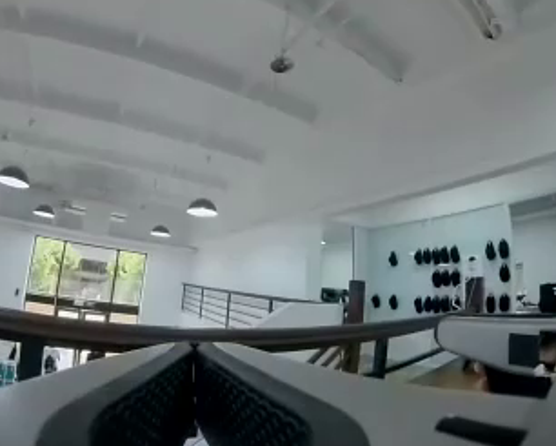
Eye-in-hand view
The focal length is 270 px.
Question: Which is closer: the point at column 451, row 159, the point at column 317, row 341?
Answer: the point at column 317, row 341

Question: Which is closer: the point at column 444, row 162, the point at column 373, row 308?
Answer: the point at column 444, row 162

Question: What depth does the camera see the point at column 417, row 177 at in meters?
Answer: 2.99 m

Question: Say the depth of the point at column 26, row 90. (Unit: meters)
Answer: 2.54 m

